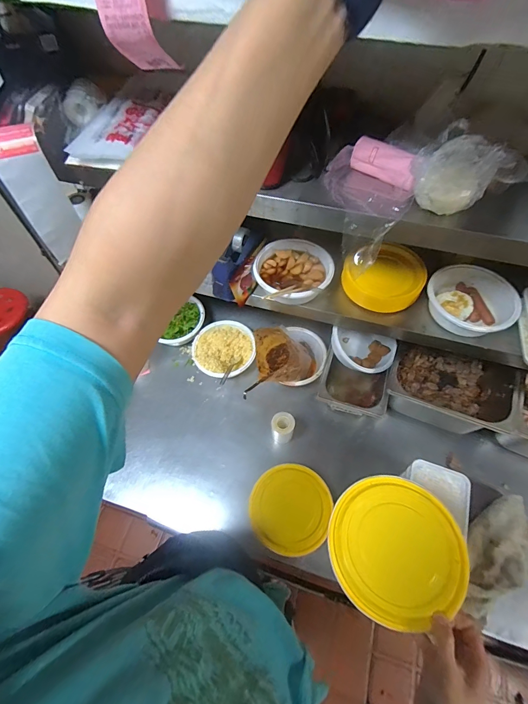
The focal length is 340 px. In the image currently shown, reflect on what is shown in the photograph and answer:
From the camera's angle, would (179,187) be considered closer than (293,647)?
Yes

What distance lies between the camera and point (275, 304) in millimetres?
821

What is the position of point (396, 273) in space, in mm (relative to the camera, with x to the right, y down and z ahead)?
(286, -171, 728)

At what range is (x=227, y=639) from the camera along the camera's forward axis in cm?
36.3

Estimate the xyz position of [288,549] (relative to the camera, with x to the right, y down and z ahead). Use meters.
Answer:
(0.046, 0.375, 0.637)

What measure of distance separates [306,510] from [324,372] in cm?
31.4

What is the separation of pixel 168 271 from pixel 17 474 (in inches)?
5.40

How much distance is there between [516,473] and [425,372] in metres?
0.30

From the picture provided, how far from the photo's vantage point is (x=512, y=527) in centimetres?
66.8

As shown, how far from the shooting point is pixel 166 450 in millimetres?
826

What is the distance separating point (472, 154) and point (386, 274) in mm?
306

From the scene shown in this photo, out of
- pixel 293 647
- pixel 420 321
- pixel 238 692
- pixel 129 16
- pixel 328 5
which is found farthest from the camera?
pixel 420 321

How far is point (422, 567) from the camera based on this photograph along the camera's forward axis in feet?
1.36

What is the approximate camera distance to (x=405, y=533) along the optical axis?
0.43m

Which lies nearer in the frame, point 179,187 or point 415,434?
point 179,187

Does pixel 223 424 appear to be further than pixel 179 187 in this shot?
Yes

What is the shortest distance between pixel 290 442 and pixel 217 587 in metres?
0.47

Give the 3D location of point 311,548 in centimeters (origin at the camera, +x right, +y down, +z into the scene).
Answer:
(9.0, 37.3, 63.9)

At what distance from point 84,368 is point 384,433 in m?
0.84

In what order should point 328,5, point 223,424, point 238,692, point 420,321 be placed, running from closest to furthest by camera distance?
point 328,5, point 238,692, point 420,321, point 223,424

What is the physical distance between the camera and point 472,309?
0.68 metres

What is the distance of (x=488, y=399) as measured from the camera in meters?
0.81

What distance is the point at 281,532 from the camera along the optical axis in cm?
65.2
